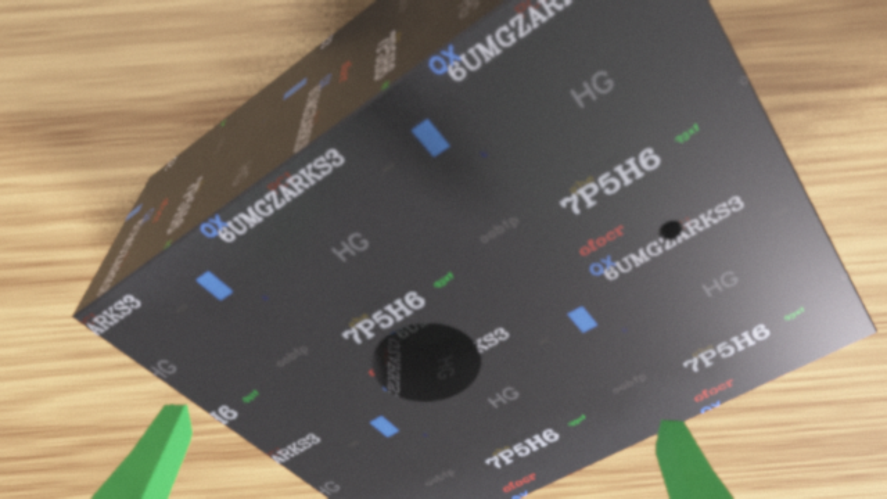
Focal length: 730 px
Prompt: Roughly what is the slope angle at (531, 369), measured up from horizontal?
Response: Approximately 0°

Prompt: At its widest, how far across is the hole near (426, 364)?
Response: Approximately 2.3 centimeters

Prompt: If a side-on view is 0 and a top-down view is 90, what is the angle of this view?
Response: Approximately 54°

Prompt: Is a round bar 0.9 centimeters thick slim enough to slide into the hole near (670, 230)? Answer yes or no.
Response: No

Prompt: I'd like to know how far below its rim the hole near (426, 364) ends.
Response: Approximately 1.8 centimeters

